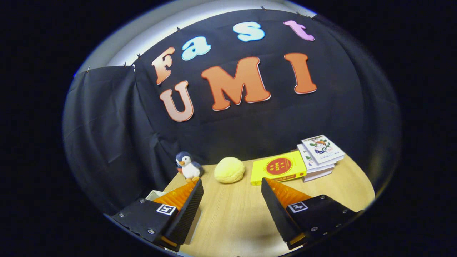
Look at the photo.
Prompt: Any idea how wide the round yellow cushion is (centimetres)? Reply in plain English.
Response: Something like 14.9cm.

Prompt: The plush penguin — depth (centimetres)? Reply in plain English.
Response: Maybe 65.0cm.

Prompt: Not the pixel distance, the real one: how far is the plush penguin located at (191, 169) from the round yellow cushion located at (229, 170) (centimetres)? Reply in plain English.
Response: Best guess: 26.2cm.

